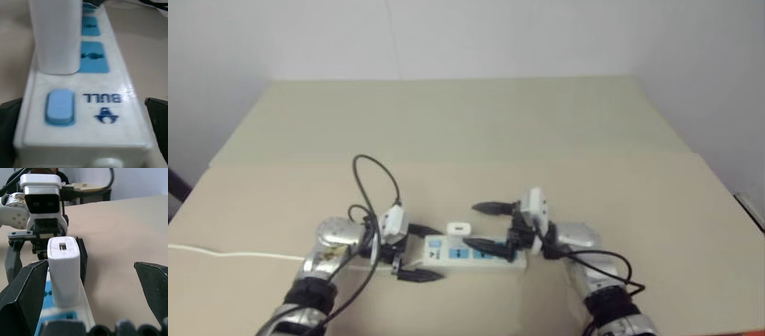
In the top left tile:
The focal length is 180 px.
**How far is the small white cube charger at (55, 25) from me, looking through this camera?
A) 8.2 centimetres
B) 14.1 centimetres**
A) 8.2 centimetres

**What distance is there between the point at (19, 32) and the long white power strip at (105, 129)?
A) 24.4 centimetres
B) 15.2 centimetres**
B) 15.2 centimetres

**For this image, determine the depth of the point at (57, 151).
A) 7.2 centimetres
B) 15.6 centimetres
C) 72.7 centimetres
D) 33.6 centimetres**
A) 7.2 centimetres

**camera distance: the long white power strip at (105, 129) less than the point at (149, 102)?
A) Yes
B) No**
A) Yes

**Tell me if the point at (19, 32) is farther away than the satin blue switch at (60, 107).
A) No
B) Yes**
B) Yes

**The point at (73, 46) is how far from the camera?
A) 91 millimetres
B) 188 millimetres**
A) 91 millimetres

